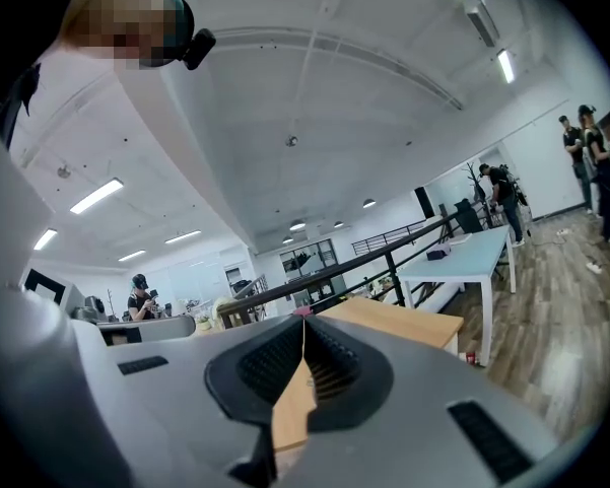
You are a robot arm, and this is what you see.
Q: Compared with point column 261, row 176, is point column 190, row 275 closer to the camera? Return JSON.
A: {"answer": false}
Q: Compared with point column 405, row 121, is point column 296, row 193 closer to the camera? Return JSON.
A: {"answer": false}
Q: What's the camera's distance to point column 168, row 230 (feet)? Return JSON.
A: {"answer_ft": 14.5}
Q: Distance of point column 168, row 230 relative to point column 398, row 171 (feet)? Return JSON.
A: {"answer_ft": 27.4}
Q: For this image, determine the depth of point column 398, row 171. I need it in feet. Return JSON.
A: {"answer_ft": 14.8}
